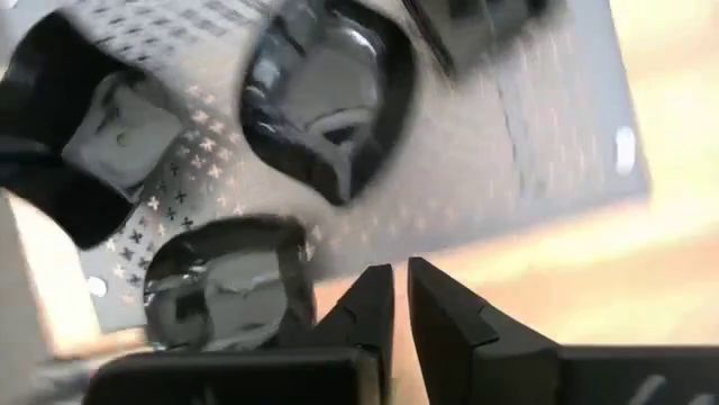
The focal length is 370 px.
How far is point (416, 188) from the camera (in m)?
0.192
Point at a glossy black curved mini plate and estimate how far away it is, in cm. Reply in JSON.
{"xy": [328, 83], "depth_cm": 17.3}
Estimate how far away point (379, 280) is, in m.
0.088
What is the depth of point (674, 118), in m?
0.329
